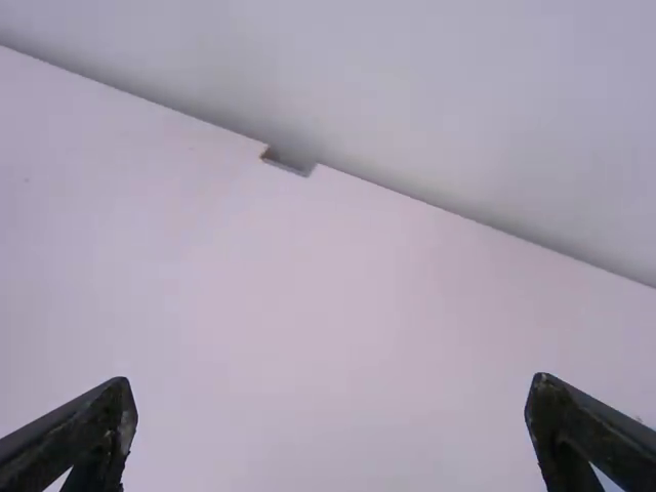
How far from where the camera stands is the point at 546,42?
1.096 feet

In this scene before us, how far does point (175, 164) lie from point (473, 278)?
0.355m

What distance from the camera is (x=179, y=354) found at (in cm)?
33.4

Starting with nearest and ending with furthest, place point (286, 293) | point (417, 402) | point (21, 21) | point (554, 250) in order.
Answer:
1. point (417, 402)
2. point (286, 293)
3. point (554, 250)
4. point (21, 21)

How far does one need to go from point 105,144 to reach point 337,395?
391mm

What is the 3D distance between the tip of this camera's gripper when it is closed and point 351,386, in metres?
0.253

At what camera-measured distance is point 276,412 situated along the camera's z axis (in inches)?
12.43

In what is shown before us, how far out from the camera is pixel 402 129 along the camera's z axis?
17.57 inches

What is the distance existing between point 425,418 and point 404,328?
0.264ft

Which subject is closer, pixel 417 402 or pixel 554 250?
pixel 417 402

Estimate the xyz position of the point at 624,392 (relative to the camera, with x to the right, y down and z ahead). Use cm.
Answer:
(26.6, 12.7, 35.8)

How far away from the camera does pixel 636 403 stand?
0.354 m

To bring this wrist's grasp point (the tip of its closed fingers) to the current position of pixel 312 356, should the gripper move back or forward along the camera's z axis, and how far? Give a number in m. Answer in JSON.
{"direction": "forward", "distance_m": 0.252}

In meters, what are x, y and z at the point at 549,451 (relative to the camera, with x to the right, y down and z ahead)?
(0.047, 0.043, 0.085)

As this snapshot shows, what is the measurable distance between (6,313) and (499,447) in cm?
42.3

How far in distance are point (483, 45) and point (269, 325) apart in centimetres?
31.4

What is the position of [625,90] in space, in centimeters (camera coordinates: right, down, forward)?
(25.2, -13.6, 33.8)

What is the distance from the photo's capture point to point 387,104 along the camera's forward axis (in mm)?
432

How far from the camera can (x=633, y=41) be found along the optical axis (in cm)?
31.2

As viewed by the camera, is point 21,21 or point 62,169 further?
point 21,21

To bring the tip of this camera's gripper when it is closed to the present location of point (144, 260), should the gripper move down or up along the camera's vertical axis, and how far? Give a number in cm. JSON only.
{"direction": "up", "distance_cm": 2.5}

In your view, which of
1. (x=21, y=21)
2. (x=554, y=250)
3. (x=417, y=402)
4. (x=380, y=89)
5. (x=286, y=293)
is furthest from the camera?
(x=21, y=21)

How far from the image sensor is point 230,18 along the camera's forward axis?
429mm

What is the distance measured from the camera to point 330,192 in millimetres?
467

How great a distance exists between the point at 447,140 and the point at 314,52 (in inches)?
6.70

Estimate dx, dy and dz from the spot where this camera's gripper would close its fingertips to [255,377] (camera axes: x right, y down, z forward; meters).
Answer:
(-0.061, 0.069, 0.235)

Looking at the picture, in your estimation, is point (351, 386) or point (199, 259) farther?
point (199, 259)
